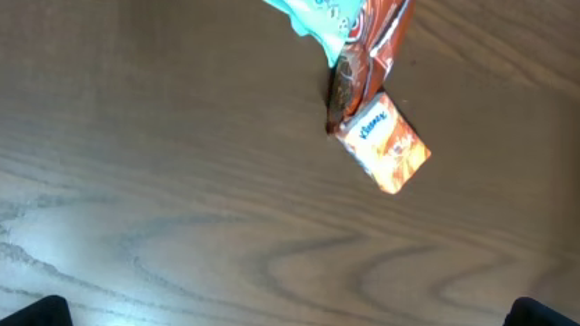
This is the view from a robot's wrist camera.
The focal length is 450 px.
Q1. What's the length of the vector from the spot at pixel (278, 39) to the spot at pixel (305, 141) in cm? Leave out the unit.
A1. 8.6

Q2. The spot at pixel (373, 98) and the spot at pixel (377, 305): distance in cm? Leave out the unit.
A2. 20.0

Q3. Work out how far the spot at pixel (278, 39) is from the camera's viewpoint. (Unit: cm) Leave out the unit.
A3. 36.2

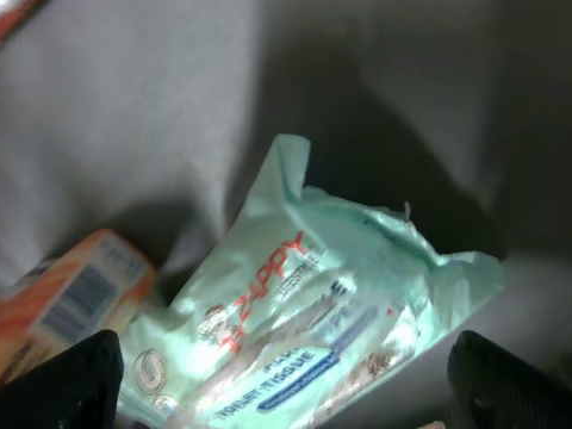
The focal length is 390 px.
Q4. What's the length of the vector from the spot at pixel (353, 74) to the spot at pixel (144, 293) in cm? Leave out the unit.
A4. 9.8

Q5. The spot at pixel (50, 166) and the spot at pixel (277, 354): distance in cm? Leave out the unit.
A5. 10.3

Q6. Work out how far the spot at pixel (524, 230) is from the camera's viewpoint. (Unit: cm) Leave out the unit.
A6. 11.4

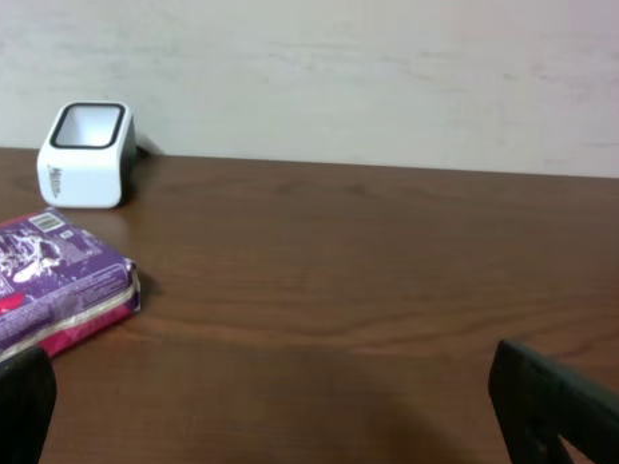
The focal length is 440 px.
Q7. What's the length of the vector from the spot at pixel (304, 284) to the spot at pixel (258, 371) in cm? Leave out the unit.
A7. 10.5

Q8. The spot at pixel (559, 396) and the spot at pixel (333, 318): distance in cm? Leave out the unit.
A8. 27.8

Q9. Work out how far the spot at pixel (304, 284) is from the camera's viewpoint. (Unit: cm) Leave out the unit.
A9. 38.7

